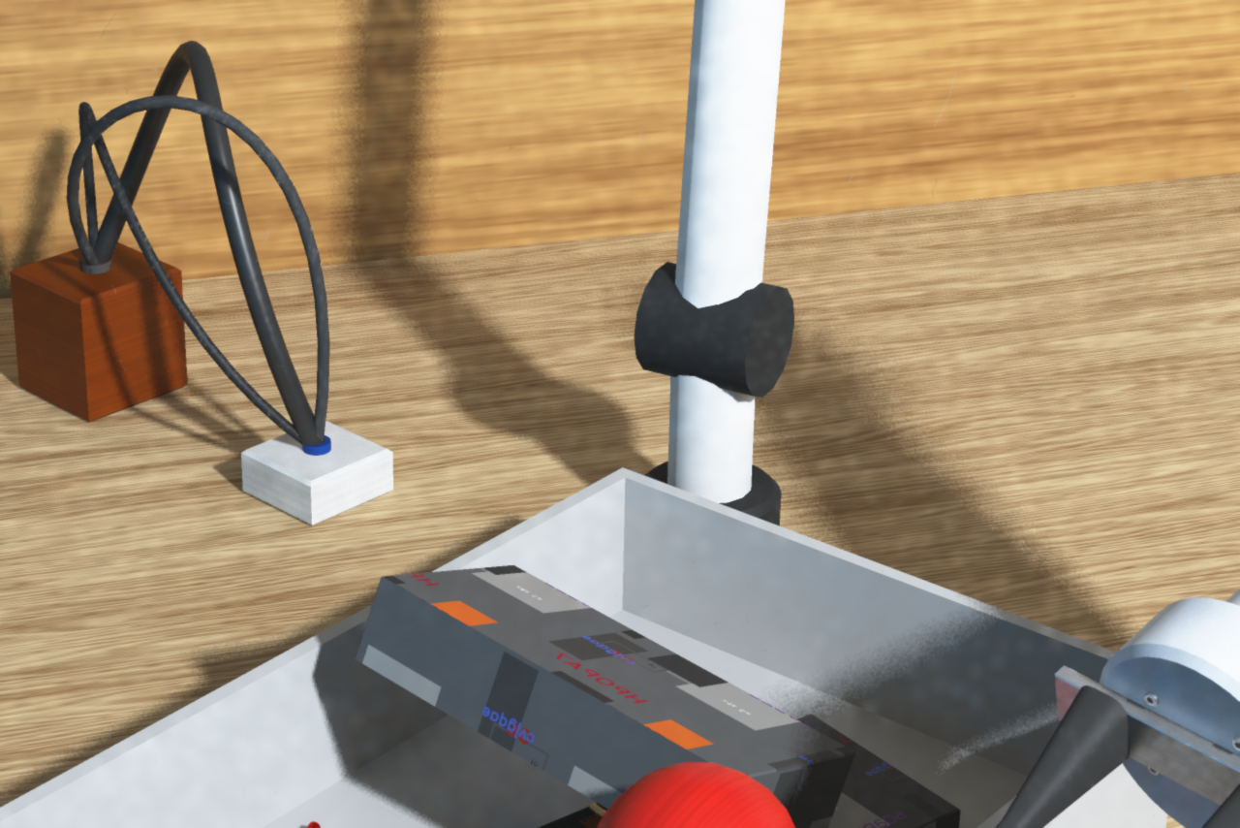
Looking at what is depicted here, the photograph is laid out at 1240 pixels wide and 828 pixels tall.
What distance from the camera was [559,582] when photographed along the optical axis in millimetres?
1291

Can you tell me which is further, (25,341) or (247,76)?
(247,76)

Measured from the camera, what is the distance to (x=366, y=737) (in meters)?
1.207

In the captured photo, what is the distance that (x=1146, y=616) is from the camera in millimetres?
1351

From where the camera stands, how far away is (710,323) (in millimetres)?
1328

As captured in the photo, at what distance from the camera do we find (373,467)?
1437mm

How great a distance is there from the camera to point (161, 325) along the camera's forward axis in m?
1.539

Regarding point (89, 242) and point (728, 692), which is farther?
point (89, 242)

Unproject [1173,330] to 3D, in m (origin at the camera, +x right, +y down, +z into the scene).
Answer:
(0.335, -0.051, 1.668)

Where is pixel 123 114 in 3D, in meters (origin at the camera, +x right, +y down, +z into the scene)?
(-0.246, -0.148, 1.369)

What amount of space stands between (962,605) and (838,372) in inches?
16.23

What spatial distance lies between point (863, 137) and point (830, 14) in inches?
3.56

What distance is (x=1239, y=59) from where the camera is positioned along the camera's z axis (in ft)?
6.165

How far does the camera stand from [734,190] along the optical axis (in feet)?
4.297

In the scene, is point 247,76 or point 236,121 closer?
point 236,121

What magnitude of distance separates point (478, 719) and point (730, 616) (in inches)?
9.14

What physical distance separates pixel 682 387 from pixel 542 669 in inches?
12.11
